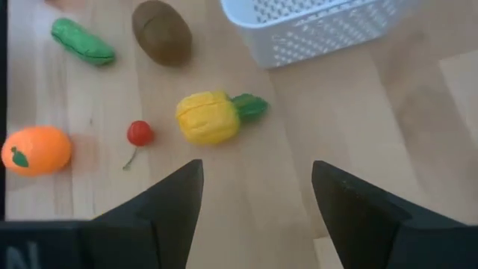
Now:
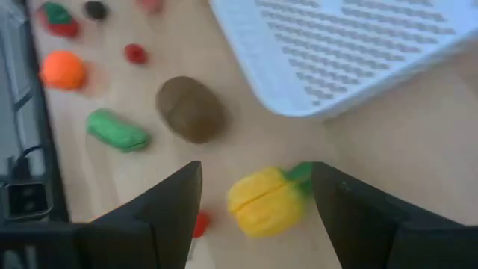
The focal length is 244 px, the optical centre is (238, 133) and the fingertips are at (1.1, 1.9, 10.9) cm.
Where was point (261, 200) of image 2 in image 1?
[202, 108]
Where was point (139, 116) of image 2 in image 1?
[107, 36]
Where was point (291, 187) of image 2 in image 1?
[231, 106]
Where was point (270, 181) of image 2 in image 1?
[214, 97]
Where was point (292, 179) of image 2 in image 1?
[232, 101]
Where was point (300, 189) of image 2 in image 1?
[237, 109]
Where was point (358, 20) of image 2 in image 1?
out of view
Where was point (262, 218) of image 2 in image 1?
[201, 123]
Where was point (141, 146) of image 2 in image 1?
[105, 60]
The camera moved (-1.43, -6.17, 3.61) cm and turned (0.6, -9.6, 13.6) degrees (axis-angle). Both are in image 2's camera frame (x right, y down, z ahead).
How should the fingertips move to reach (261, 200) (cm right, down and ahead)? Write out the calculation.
Match in image 1: (202, 108)
Lens distortion: small
Corrected for the turn = (202, 108) rotated by (-0.6, 9.6, -13.6) degrees = (238, 115)
Parallax in y = 115 - 200 = -85 px
Pixels from centre = 115 - 133 = -18 px
Depth = (focal length * move down - pixels from centre * move ahead) / parallax = (244 * (-6.17) - (-18) * 3.61) / (-85) = (-1505.48 - (-64.98)) / (-85) = -1440.5 / (-85) = 16.9 cm
Right of the camera = (x - centre x) * depth / focal length = (261 - 238) * 16.9 / 244 = 1.6 cm
Down from the camera = (y - centre y) * depth / focal length = (200 - 133) * 16.9 / 244 = 4.6 cm
Offset = (right, down, depth) - fingertips = (1.6, 4.6, 16.9) - (1.1, 1.9, 10.9) = (0.5, 2.7, 6.0) cm
Between the fingers? no
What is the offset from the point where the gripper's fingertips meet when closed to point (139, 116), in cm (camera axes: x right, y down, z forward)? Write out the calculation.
Match in image 1: (107, 36)
Lens distortion: small
Corrected for the turn = (107, 36) rotated by (-0.6, 9.6, -13.6) degrees = (139, 72)
Parallax in y = 72 - 116 = -44 px
Pixels from centre = 72 - 133 = -61 px
Depth = (focal length * move down - pixels from centre * move ahead) / parallax = (244 * (-6.17) - (-61) * 3.61) / (-44) = (-1505.48 - (-220.21)) / (-44) = -1285.27 / (-44) = 29.2 cm
Right of the camera = (x - centre x) * depth / focal length = (139 - 238) * 29.2 / 244 = -11.8 cm
Down from the camera = (y - centre y) * depth / focal length = (116 - 133) * 29.2 / 244 = -2.0 cm
Offset = (right, down, depth) - fingertips = (-11.8, -2.0, 29.2) - (1.1, 1.9, 10.9) = (-12.9, -3.9, 18.3) cm
Between the fingers? no
